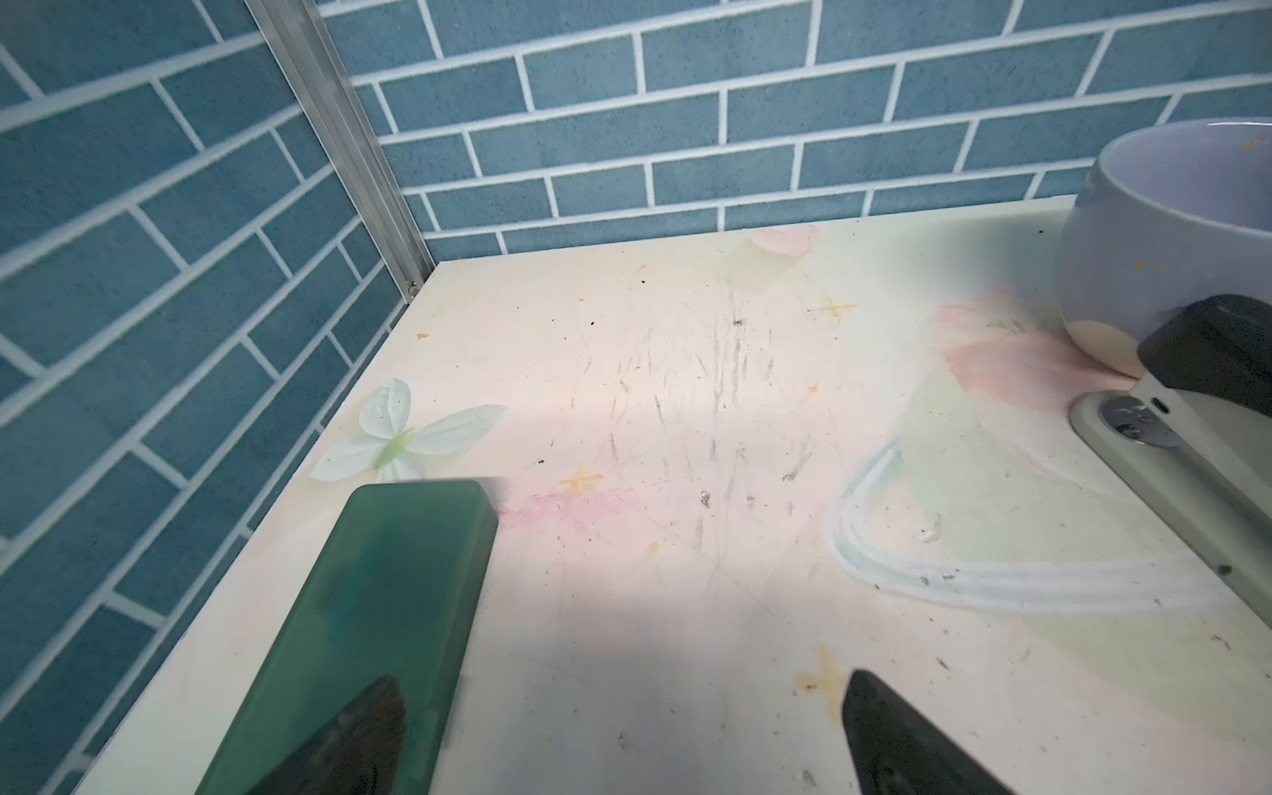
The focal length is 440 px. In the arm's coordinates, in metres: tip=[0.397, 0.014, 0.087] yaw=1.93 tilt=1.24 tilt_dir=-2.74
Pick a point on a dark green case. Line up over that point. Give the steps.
Dark green case: pixel (386, 603)
Where the gripper would land: (651, 759)
Offset right in the image: about -0.107 m
Offset up in the image: about 0.052 m
Image right, in the arm's axes = (cos(yaw), sin(yaw)) = (cos(1.93), sin(1.93)) = (-0.352, 0.936)
Image up, in the arm's axes = (-sin(yaw), cos(yaw)) = (-0.936, -0.352)
Move = offset right * image right + offset up * image up = -0.107 * (-0.352, 0.936) + 0.052 * (-0.936, -0.352) = (-0.011, -0.118) m
Target = tip + move = (0.397, 0.014) + (-0.011, -0.118) = (0.386, -0.104) m
Distance to move = sqrt((-0.011)^2 + (-0.118)^2) = 0.119 m
Lined up before moving (within 0.02 m)? 0.119 >= 0.02, so no
